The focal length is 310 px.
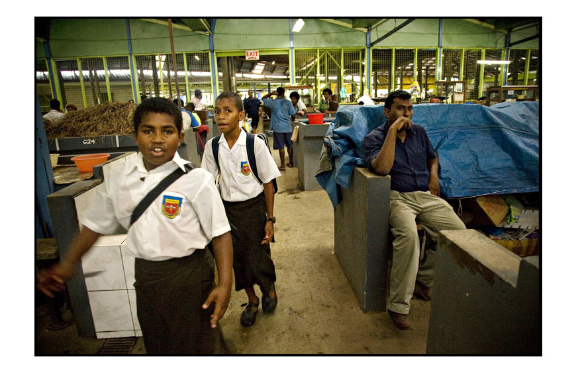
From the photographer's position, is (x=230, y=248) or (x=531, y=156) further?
(x=531, y=156)

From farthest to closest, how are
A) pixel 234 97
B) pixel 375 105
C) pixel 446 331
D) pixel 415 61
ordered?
1. pixel 415 61
2. pixel 375 105
3. pixel 234 97
4. pixel 446 331

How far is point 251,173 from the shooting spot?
2090 mm

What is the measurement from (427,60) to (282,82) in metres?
6.35

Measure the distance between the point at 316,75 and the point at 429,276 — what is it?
35.9ft

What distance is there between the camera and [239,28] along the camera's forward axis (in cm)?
1166

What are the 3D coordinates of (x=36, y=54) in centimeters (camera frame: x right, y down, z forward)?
(-103, -54, 128)

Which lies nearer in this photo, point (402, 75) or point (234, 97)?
point (234, 97)

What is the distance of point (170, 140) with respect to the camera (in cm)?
122

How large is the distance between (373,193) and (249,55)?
9895 millimetres

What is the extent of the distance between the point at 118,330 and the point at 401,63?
12941mm

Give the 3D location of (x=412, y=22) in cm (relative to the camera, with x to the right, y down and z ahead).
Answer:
(453, -598, 1149)

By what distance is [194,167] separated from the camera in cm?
133

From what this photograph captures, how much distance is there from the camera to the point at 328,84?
41.2 feet

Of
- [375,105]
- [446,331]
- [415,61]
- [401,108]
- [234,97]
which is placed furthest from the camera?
[415,61]

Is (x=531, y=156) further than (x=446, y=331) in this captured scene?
Yes

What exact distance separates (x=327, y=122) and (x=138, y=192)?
4.15 meters

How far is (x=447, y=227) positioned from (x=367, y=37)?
37.1ft

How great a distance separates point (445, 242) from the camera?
1.26 meters

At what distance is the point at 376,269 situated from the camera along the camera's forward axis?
2.26 metres

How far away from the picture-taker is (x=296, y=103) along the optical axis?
25.0ft

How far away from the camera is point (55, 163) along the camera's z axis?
3.09 metres

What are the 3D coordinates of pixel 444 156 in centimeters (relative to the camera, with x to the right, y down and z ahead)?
(131, -26, 264)
